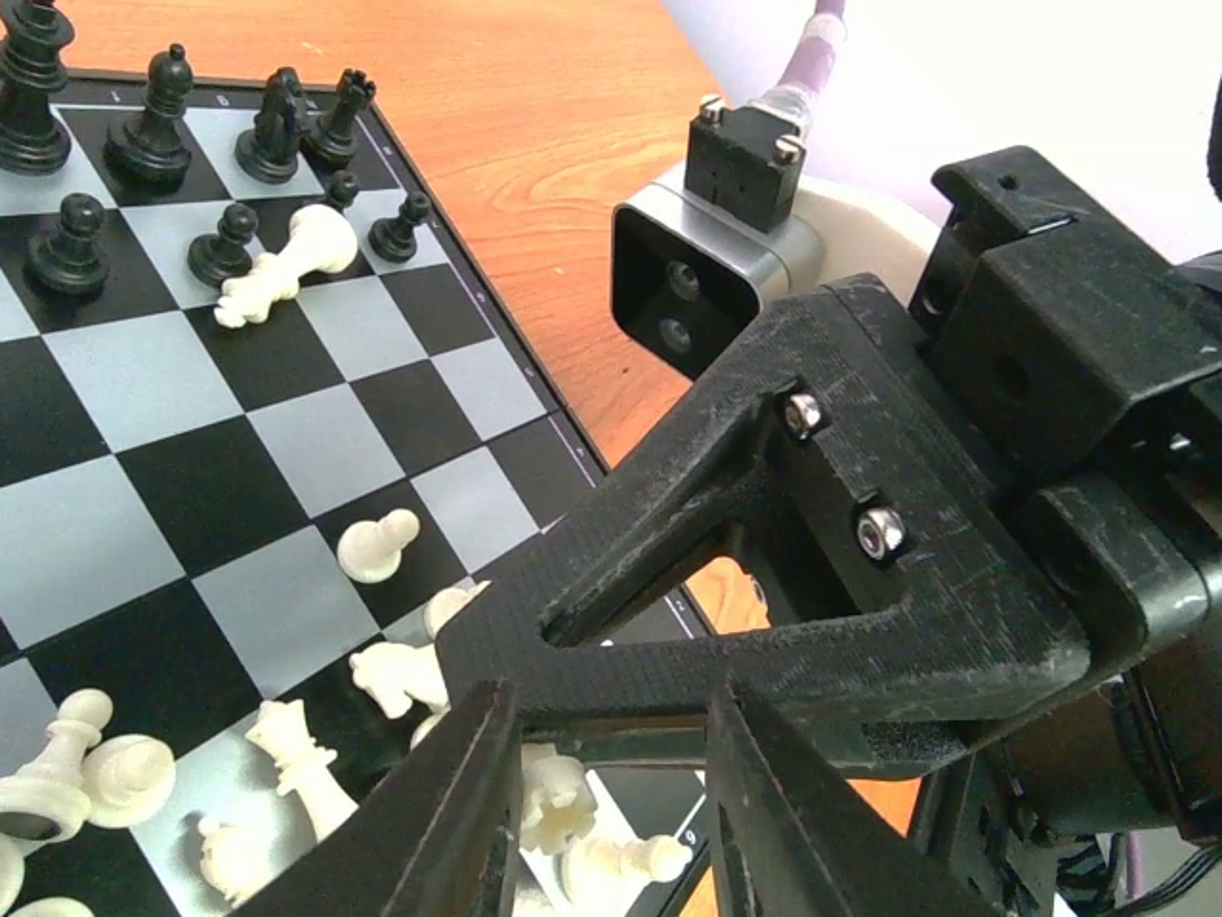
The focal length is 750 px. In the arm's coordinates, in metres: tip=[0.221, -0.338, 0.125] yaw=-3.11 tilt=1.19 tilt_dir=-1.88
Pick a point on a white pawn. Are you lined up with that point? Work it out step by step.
White pawn: at (44, 803)
Spot straight below the gripper: (615, 734)
Error right in the image ~ -0.051 m
Error up in the image ~ -0.003 m
Image right, in the arm's axes = (cos(yaw), sin(yaw)) = (cos(-3.11), sin(-3.11)) = (-1.000, -0.032)
Image up, in the arm's axes = (-sin(yaw), cos(yaw)) = (0.032, -1.000)
Move = error right * image right + error up * image up = -0.051 * (-1.000, -0.032) + (-0.003) * (0.032, -1.000) = (0.051, 0.005) m
Goal = tip + move = (0.221, -0.338) + (0.051, 0.005) = (0.272, -0.333) m
Length of the move = sqrt(0.051**2 + 0.005**2) = 0.051 m
Lined up (within 0.02 m)? 0.051 >= 0.02, so no
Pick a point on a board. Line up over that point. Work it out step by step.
Board: at (188, 463)
Spot straight below the gripper: (615, 734)
Error right in the image ~ -0.050 m
Error up in the image ~ 0.073 m
Image right, in the arm's axes = (cos(yaw), sin(yaw)) = (cos(-3.11), sin(-3.11)) = (-1.000, -0.032)
Image up, in the arm's axes = (-sin(yaw), cos(yaw)) = (0.032, -1.000)
Move = error right * image right + error up * image up = -0.050 * (-1.000, -0.032) + 0.073 * (0.032, -1.000) = (0.052, -0.071) m
Goal = tip + move = (0.221, -0.338) + (0.052, -0.071) = (0.273, -0.409) m
Length of the move = sqrt(0.052**2 + (-0.071)**2) = 0.088 m
Lined up to begin with (within 0.02 m)? 0.088 >= 0.02, so no
